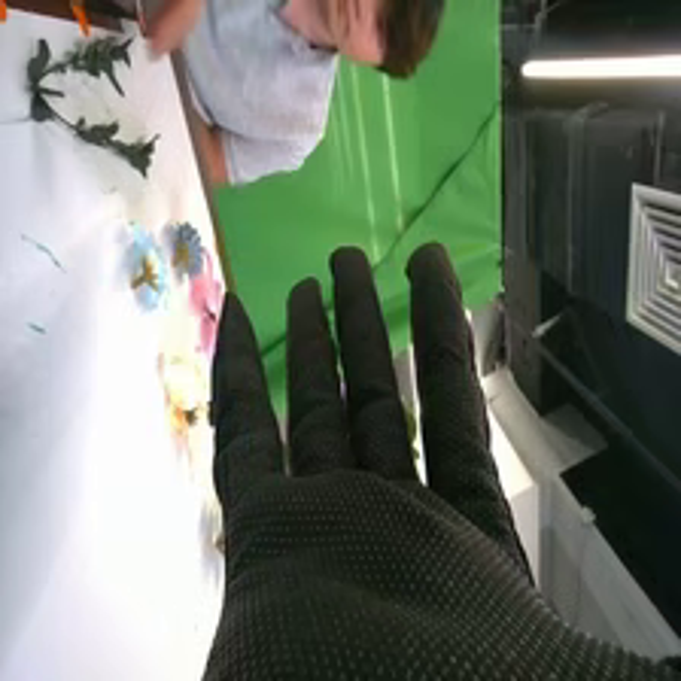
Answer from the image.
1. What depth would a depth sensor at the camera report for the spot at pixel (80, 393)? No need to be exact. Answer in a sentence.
The distance from the camera to the spot at pixel (80, 393) comes out to 0.2 meters.
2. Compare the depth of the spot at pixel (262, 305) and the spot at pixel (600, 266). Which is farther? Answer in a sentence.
Of the spot at pixel (262, 305) and the spot at pixel (600, 266), the camera is farther from the spot at pixel (600, 266).
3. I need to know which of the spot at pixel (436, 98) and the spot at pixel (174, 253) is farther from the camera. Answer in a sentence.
Between the spot at pixel (436, 98) and the spot at pixel (174, 253), the object deeper in the scene is the spot at pixel (436, 98).
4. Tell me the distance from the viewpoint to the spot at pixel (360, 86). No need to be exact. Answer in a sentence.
The distance between the lens and the spot at pixel (360, 86) is 1.3 meters.
